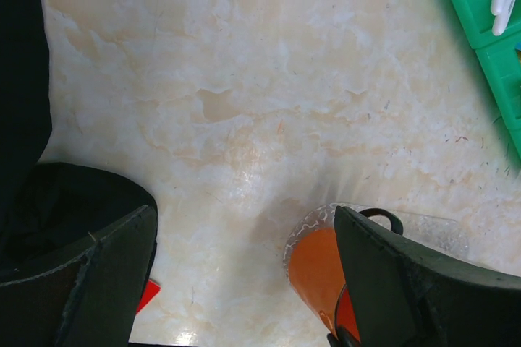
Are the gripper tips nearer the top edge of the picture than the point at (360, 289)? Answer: yes
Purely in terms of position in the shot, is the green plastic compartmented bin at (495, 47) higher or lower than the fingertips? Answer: higher
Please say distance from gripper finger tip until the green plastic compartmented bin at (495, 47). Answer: approximately 33.9 centimeters
